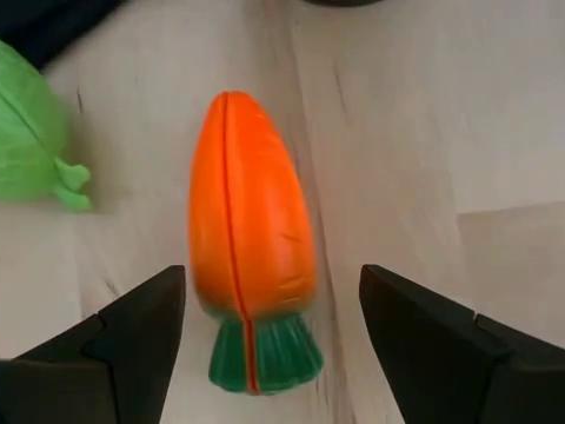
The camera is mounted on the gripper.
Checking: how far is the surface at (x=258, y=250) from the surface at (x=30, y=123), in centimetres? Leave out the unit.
8.1

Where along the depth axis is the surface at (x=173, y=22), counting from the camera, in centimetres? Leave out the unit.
15.0

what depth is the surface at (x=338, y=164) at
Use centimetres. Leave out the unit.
14.3

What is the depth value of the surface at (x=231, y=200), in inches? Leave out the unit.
4.1

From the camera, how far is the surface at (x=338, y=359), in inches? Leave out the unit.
5.3

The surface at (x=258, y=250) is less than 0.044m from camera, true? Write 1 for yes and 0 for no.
0

